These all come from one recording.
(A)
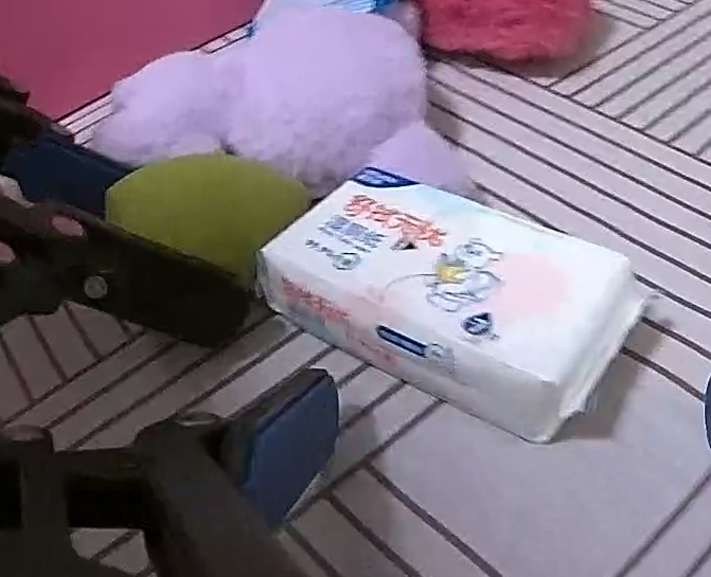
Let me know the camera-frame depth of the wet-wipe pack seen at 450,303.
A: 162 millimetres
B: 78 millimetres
A
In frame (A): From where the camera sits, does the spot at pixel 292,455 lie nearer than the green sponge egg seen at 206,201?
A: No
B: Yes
B
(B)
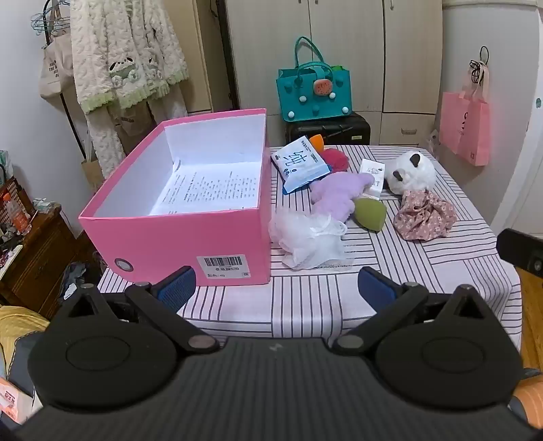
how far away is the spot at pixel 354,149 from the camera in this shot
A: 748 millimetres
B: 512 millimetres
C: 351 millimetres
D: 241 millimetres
B
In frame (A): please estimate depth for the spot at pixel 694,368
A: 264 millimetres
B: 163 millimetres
B
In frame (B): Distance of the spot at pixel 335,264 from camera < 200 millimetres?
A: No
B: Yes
A
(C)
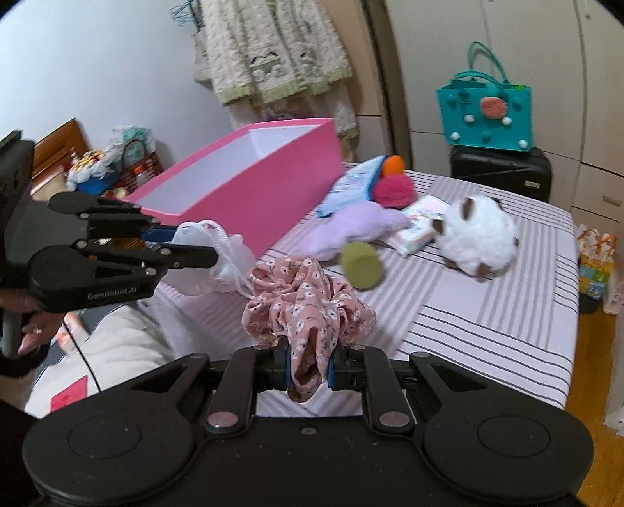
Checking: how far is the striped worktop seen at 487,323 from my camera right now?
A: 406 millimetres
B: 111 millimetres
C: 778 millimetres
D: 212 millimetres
D
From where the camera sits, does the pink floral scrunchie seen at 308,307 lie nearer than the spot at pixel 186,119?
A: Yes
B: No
A
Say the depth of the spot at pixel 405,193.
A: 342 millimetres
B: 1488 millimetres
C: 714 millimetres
A
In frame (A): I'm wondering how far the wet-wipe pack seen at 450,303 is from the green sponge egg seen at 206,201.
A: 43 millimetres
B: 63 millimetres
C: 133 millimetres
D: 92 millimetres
B
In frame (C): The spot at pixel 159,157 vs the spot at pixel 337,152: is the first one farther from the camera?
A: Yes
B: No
A
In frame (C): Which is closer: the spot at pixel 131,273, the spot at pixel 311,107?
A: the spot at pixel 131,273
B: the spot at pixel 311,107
A
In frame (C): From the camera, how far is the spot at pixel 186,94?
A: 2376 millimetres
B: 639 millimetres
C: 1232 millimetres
C
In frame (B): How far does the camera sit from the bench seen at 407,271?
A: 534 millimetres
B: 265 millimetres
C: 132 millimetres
B
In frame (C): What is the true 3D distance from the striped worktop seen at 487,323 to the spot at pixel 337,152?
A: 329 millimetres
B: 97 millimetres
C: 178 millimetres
A
